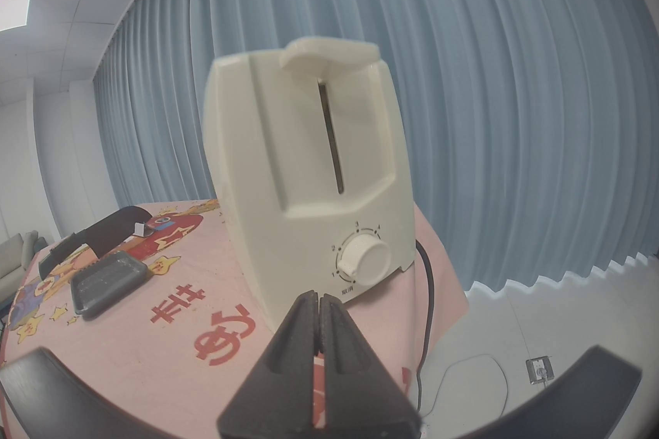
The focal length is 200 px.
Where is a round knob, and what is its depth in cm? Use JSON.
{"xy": [365, 255], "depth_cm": 10.8}
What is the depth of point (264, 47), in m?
0.868
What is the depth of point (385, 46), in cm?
71.6
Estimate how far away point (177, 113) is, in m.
1.210
